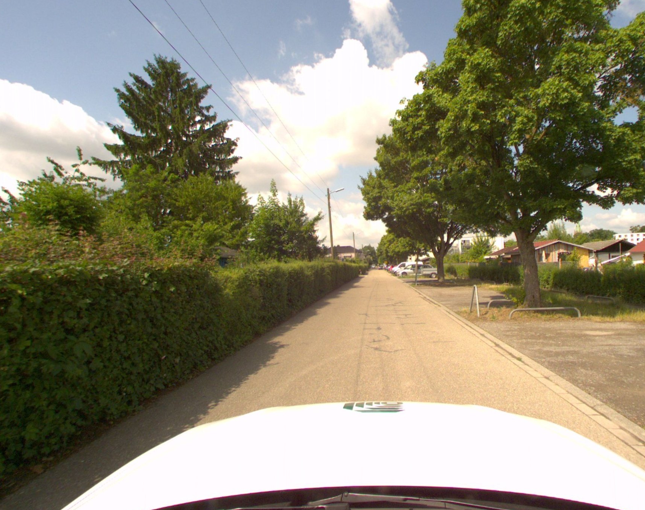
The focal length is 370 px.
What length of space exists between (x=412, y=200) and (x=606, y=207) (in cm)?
1223

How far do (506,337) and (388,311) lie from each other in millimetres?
4889

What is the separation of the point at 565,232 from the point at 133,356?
2627 inches

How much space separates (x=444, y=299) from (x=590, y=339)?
815cm

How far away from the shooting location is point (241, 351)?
6.77m

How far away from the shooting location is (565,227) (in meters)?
56.2

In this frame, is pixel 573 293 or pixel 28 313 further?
pixel 573 293

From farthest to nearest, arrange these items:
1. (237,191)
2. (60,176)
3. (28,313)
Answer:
(237,191)
(60,176)
(28,313)

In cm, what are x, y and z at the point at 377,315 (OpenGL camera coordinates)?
(173, -180, -1093)

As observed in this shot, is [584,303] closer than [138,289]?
No

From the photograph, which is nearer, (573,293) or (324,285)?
(573,293)

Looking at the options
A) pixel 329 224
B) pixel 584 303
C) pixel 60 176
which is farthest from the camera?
pixel 329 224

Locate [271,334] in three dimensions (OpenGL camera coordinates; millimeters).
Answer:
(-1088, -1757, -8364)

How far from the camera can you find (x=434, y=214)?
2313cm

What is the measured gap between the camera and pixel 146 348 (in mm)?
4497

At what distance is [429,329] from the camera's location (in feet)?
27.0

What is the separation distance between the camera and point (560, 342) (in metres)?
6.37

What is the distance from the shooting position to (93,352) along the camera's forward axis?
12.1ft

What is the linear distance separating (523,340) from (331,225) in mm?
23258

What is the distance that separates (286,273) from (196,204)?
13.1 m

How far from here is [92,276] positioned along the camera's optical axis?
12.5 feet

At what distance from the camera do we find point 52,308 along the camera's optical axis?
340 centimetres

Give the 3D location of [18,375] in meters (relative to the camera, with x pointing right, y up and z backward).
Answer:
(-2.22, -0.88, -3.01)
